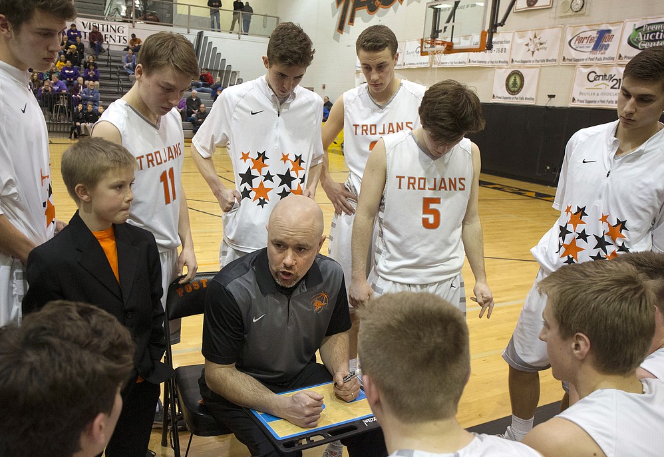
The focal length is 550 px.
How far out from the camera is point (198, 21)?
880 inches

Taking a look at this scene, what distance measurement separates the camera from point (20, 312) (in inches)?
87.3

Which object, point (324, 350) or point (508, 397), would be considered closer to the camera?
point (324, 350)

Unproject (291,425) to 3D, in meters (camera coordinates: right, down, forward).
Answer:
(-0.15, 0.71, 1.97)

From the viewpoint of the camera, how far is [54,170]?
421 inches

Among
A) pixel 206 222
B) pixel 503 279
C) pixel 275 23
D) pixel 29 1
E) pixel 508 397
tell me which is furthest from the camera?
pixel 275 23

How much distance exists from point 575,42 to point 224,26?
14790mm

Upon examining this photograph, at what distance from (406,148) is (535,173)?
11.7 metres

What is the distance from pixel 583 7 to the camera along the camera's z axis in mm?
12332

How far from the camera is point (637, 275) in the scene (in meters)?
1.80

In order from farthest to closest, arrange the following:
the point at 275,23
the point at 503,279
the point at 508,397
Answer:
the point at 275,23, the point at 503,279, the point at 508,397

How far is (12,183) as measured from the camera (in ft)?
6.84

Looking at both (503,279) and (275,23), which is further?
(275,23)

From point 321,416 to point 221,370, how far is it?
468 millimetres

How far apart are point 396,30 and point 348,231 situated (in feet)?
51.4

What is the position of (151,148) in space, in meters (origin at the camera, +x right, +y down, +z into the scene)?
(-0.89, -0.39, 2.69)

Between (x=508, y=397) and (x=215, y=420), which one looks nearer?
(x=215, y=420)

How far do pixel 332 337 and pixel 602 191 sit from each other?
1.57 metres

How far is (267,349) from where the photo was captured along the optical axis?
7.61 feet

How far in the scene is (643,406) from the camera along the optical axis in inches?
59.8

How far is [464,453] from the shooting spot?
120 centimetres

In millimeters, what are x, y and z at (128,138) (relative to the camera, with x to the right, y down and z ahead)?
(-973, -429, 2599)

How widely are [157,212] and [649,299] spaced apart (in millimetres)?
2124
